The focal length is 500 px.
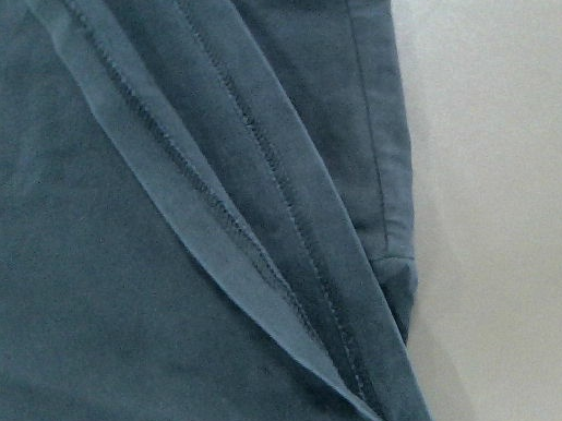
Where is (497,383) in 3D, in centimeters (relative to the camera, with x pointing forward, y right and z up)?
(19.6, 8.5, -6.8)

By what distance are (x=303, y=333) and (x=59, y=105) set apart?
0.145m

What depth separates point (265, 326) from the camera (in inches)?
7.70

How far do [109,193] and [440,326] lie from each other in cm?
14.9

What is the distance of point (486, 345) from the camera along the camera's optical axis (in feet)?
0.650

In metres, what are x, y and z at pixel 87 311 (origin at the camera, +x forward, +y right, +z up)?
(0.214, -0.081, -0.042)

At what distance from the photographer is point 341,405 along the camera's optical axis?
191mm

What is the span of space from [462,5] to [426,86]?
0.124 ft

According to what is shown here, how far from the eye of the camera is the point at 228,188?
20.8cm

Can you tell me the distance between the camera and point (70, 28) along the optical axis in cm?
22.4

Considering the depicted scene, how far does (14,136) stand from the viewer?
227 millimetres

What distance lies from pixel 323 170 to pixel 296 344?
0.068 m

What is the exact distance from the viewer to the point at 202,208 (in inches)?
8.17

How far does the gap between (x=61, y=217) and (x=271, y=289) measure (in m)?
0.097

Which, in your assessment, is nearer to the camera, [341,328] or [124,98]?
[341,328]

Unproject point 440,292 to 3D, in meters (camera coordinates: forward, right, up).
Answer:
(0.202, 0.064, -0.033)

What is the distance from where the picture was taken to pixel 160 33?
217 mm

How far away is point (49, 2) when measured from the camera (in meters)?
0.227

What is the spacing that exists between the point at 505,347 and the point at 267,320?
95 millimetres
